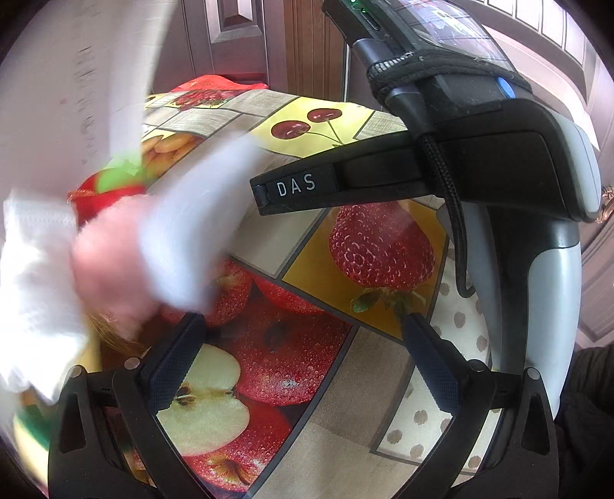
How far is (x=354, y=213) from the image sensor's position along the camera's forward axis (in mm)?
150

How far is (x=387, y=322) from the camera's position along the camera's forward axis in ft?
0.365

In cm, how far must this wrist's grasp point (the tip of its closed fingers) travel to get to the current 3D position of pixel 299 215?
6.1

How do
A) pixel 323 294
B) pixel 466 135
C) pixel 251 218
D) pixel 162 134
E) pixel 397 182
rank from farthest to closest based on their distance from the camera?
pixel 162 134 → pixel 251 218 → pixel 323 294 → pixel 397 182 → pixel 466 135

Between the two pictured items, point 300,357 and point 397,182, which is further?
point 300,357

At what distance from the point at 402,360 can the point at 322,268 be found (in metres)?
0.065

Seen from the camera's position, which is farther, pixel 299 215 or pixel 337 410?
pixel 299 215

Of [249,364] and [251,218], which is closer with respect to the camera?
[249,364]

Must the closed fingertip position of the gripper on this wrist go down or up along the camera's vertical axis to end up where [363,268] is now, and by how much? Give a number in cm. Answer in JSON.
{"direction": "up", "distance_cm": 2.5}

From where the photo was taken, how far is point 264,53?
45.6 centimetres

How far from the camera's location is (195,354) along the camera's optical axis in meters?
0.093

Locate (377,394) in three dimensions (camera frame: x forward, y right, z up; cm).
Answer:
(9.1, 3.4, -6.6)

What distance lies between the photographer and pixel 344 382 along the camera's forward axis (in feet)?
0.314

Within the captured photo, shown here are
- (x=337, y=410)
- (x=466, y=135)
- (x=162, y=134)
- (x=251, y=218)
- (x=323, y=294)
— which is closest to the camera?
(x=466, y=135)

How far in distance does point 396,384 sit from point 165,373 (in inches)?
3.93

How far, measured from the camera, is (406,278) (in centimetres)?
12.4

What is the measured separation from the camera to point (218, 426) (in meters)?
0.082

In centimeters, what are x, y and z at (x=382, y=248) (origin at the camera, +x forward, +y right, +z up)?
(13.5, 4.7, 0.1)

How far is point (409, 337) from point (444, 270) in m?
0.054

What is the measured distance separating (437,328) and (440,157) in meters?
0.096

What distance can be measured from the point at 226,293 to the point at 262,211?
48mm

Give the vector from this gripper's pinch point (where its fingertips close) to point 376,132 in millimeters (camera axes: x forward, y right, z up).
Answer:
(76, 72, 153)

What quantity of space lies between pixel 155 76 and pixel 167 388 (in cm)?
84.0

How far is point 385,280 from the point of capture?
4.88 inches

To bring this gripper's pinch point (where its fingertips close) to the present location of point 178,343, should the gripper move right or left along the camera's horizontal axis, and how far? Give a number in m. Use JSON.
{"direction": "left", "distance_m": 0.050}

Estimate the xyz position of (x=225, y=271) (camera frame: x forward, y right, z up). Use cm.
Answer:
(12.8, -4.4, -1.1)

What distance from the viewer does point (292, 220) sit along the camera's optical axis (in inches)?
5.82
